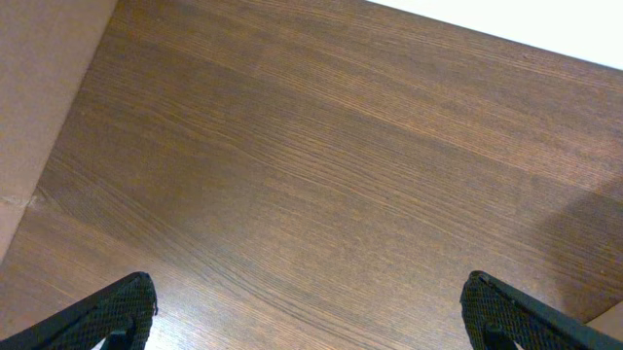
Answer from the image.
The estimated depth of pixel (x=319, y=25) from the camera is 426 mm.
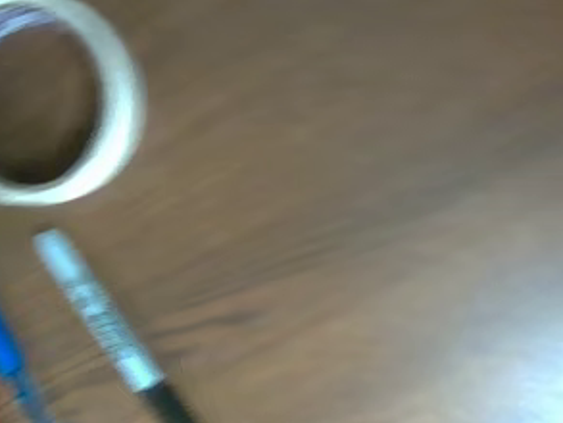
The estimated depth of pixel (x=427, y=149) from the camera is 290 mm.
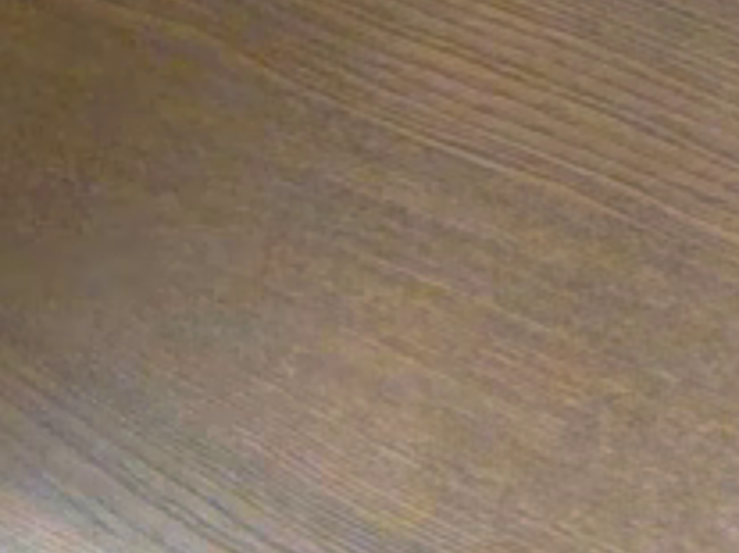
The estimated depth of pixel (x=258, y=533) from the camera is 421 mm.
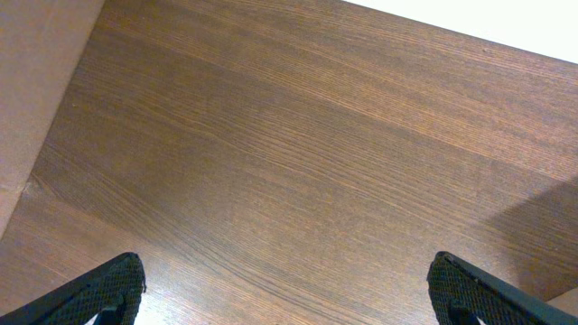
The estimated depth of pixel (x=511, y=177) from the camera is 364 mm.
